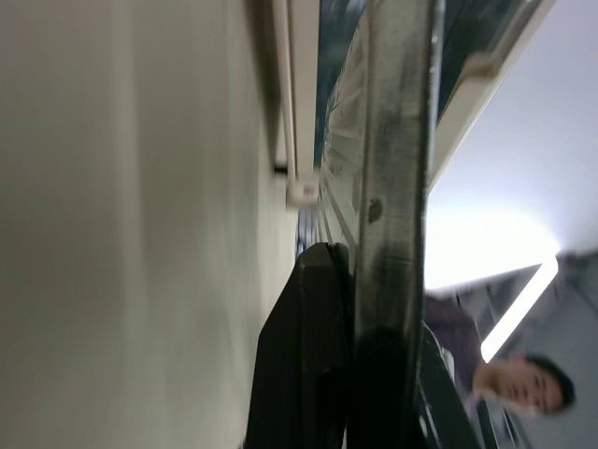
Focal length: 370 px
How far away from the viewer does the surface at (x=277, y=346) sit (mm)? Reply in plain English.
Along the camera's viewing axis, the surface at (x=277, y=346) is 64 millimetres out.
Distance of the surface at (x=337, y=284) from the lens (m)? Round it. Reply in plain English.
The camera sees the surface at (x=337, y=284) at a depth of 0.07 metres.
